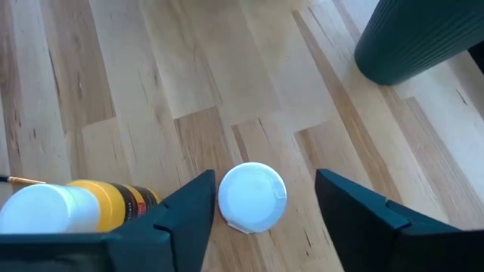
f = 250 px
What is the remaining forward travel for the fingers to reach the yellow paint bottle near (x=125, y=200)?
approx. 14 mm
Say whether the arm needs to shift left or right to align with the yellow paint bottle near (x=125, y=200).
left
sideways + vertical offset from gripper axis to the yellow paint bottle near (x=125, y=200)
left 76 mm / down 23 mm
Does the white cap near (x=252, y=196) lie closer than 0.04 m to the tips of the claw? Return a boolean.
true
